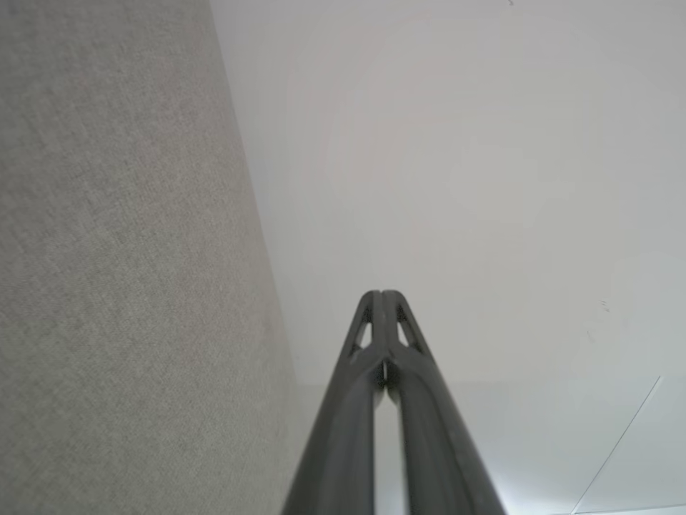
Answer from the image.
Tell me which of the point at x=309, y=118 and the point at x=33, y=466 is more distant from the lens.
The point at x=309, y=118.
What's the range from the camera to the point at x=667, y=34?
The point at x=667, y=34 sits about 14.9 in away.
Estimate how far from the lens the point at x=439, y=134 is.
About 19.8 in.
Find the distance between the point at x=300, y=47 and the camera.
The point at x=300, y=47 sits about 18.7 in away.
